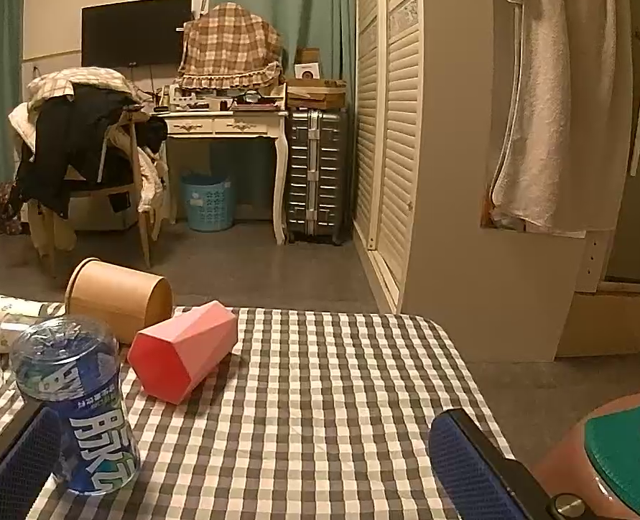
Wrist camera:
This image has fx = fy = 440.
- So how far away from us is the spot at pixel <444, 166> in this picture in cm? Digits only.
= 112.7
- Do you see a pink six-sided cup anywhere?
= Yes.
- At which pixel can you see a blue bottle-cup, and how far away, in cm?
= <77, 408>, 21.2 centimeters
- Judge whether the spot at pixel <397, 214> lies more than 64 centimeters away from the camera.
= Yes.
